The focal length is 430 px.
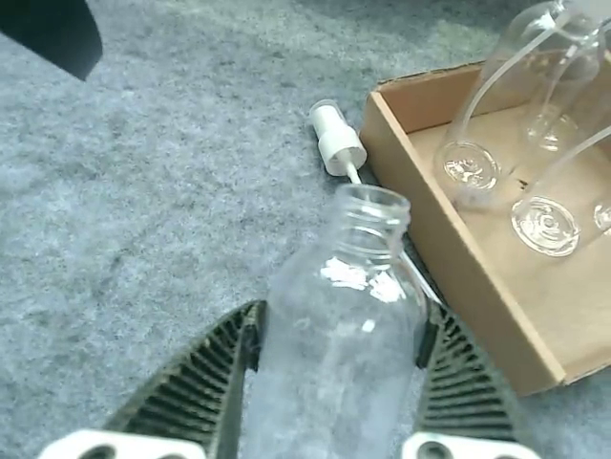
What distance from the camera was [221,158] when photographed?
23.3cm

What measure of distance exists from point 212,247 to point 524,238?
160 millimetres

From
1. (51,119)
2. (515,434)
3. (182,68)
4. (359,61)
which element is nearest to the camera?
(515,434)

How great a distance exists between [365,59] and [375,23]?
4.0 centimetres

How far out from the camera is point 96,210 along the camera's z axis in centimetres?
20.9

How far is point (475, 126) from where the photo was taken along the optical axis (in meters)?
0.26

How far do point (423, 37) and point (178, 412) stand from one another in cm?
29.6

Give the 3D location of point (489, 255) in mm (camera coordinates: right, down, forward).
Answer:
(88, 13, 219)

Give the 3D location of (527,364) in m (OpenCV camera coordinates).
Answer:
(0.078, 0.050, 0.160)

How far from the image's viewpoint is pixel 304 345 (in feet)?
0.37

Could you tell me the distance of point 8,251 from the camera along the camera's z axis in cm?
19.4

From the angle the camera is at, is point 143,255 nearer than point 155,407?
No

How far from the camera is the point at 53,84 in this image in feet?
0.80

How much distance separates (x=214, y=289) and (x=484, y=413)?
13.8 cm

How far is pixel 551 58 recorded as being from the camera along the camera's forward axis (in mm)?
170

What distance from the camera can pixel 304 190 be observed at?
0.23m

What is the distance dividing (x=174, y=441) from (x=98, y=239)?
153 millimetres

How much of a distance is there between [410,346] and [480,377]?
2.3cm

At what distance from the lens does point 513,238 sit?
22.6 centimetres

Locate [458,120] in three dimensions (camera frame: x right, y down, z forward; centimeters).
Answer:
(7.9, -6.1, 24.1)

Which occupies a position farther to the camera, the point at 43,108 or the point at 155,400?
the point at 43,108

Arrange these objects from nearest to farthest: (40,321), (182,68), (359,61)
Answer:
1. (40,321)
2. (182,68)
3. (359,61)

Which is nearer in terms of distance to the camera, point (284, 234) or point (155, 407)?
point (155, 407)
